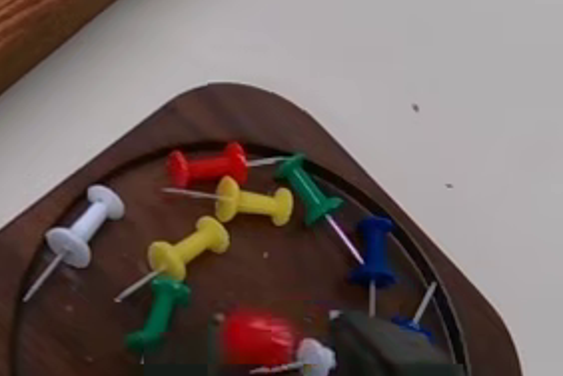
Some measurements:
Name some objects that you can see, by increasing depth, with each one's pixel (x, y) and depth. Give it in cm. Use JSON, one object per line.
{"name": "white push pin", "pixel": [68, 245], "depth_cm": 12.7}
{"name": "green push pin", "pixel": [168, 293], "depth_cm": 13.2}
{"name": "red push pin", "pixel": [248, 339], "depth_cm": 13.3}
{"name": "yellow push pin", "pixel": [164, 259], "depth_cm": 13.3}
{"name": "yellow push pin", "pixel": [230, 199], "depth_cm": 14.2}
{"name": "red push pin", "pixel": [232, 163], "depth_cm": 14.6}
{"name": "blue push pin", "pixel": [374, 273], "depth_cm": 14.7}
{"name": "green push pin", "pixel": [318, 207], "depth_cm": 15.0}

